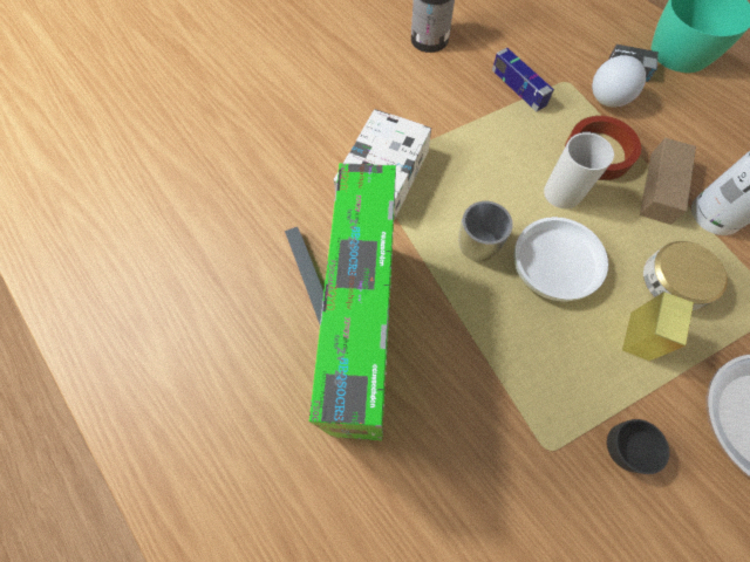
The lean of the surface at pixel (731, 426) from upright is 90°.
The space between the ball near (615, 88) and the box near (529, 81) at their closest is 6 centimetres.
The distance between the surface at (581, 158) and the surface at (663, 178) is 11 centimetres.
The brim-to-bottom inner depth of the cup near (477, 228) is 6 centimetres.
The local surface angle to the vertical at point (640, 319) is 0°.
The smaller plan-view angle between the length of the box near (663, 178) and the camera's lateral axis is 68°.
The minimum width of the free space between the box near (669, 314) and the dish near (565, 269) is 5 centimetres.
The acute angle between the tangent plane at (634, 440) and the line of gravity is 90°.
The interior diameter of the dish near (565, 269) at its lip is 11 centimetres.
